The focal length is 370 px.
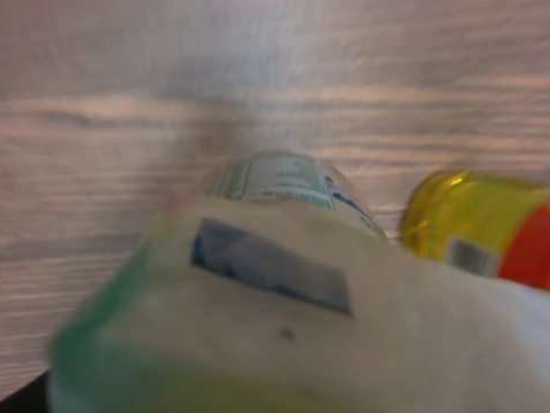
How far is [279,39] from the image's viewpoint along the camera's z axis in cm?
19.1

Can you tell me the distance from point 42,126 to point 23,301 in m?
0.095

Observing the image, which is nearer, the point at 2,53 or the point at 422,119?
the point at 2,53

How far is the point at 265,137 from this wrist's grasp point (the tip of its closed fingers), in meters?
0.127

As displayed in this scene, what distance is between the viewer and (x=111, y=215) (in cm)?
19.7

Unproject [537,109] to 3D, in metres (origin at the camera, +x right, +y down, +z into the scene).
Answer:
(0.156, -0.058, 0.222)

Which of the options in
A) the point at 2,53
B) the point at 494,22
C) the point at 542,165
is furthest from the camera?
the point at 542,165

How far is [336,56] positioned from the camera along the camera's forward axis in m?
0.198

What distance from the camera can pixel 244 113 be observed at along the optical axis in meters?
0.197

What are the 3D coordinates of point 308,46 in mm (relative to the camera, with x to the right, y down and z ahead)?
(18, -83, 194)

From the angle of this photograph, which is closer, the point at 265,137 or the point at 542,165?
the point at 265,137

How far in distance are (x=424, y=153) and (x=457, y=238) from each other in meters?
0.060

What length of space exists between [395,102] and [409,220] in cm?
6.8

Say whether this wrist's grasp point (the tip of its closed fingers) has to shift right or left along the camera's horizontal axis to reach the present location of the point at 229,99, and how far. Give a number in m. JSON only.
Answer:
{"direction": "left", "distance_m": 0.021}

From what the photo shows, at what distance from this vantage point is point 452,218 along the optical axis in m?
0.185

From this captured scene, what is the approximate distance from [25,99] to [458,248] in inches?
8.69

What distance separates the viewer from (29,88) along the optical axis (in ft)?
0.585

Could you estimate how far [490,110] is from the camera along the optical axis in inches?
8.55

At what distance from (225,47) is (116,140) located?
0.073m

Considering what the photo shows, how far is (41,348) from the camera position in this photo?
0.206m

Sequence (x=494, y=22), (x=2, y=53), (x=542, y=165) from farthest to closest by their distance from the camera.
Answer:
(x=542, y=165), (x=494, y=22), (x=2, y=53)

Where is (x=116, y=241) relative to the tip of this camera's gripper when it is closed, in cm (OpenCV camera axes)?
(-8.4, -1.5, 10.5)

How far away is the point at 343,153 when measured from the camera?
20.9 centimetres

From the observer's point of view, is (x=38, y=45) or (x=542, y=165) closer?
(x=38, y=45)

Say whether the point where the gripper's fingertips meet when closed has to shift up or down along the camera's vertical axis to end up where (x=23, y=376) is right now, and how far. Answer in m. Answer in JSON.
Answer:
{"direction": "down", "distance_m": 0.063}

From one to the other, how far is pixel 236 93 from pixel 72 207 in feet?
0.343

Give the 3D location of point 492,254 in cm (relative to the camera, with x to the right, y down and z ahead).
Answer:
(9.2, 2.0, 15.8)
